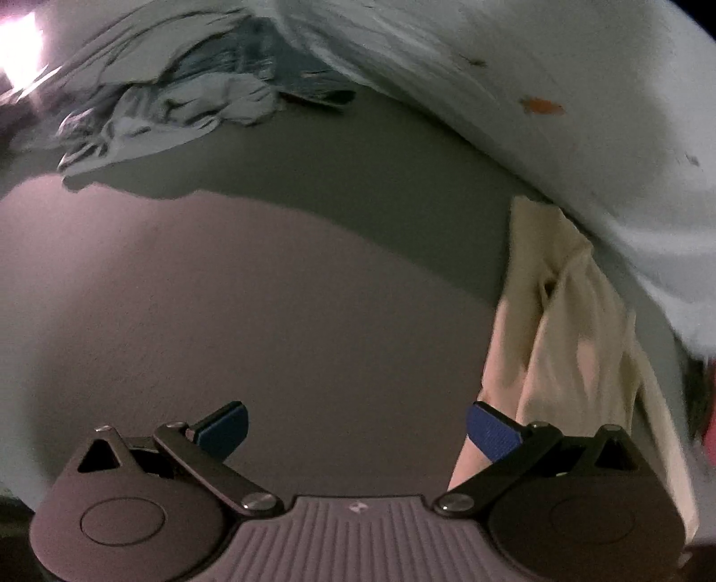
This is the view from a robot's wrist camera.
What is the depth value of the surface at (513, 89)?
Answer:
Roughly 406 millimetres.
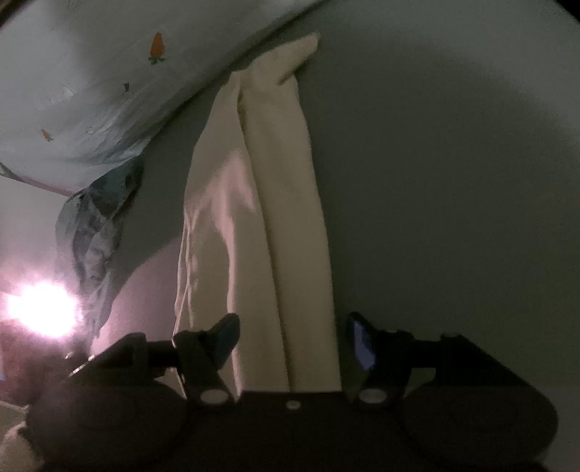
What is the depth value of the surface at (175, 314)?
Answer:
Roughly 273 millimetres.
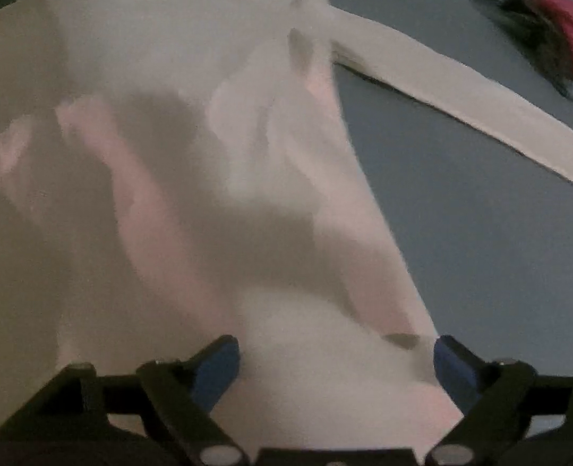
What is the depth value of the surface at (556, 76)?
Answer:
Roughly 371 millimetres.
